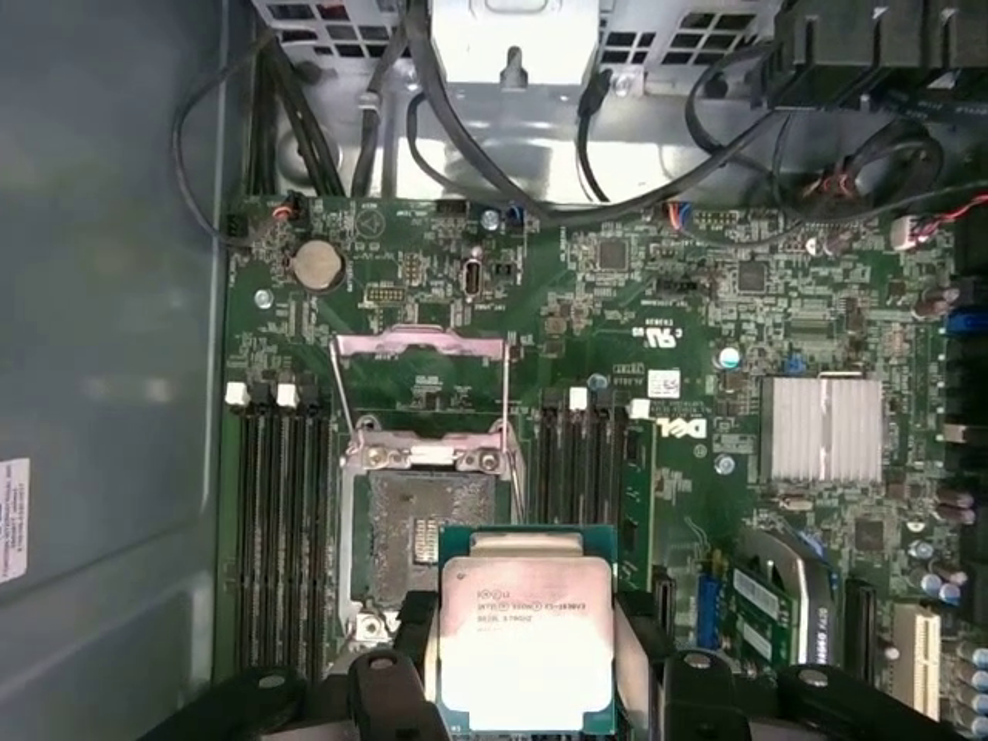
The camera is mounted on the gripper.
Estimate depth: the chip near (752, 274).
10.0 inches
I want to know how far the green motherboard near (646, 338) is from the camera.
10.0 inches
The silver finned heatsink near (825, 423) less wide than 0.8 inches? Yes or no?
No
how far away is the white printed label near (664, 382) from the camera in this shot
10.0 inches
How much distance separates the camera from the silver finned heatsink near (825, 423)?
9.5 inches
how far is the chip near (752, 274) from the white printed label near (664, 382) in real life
2.3 inches
